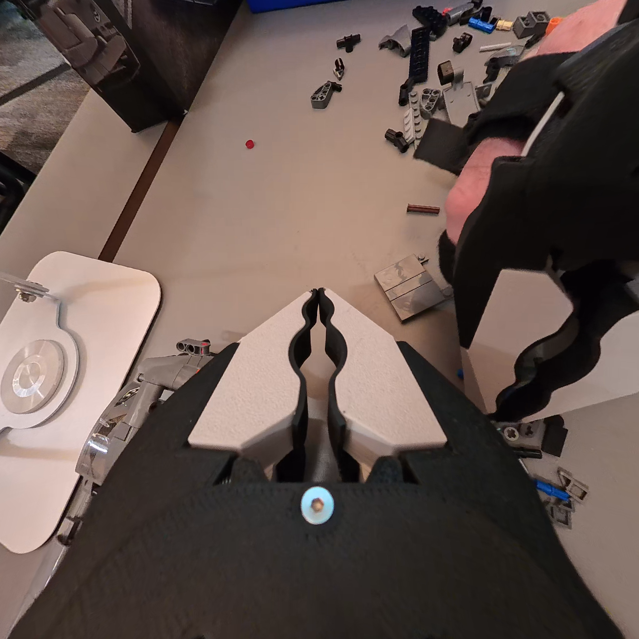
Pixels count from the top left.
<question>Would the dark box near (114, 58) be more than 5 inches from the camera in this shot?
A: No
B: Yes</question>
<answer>B</answer>
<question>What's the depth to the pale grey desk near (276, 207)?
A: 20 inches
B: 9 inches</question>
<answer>B</answer>
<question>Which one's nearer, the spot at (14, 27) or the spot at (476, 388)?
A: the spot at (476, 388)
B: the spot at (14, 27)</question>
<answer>A</answer>
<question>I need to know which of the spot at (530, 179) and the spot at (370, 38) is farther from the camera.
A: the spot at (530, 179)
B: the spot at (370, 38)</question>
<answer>B</answer>
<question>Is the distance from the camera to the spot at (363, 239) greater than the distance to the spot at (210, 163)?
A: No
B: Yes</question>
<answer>A</answer>
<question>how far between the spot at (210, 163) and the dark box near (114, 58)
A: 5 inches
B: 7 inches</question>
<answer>A</answer>
